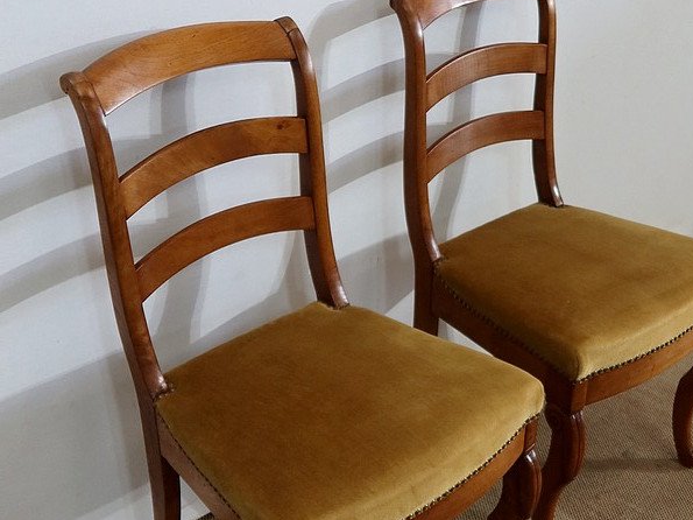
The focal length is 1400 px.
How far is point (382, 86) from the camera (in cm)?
190.8
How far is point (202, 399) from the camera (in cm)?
164.0
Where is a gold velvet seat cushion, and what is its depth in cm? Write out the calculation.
Location: (339, 424)
Endpoints: (178, 442), (542, 403)
Size in the image = √((542 − 178)² + (442 − 403)²) = 366 px
True size ≈ 41.6 cm
Distance = focal length × true size / size in the image = 1400 × 41.6 / 366 = 159.1 cm
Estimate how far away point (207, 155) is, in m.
1.653
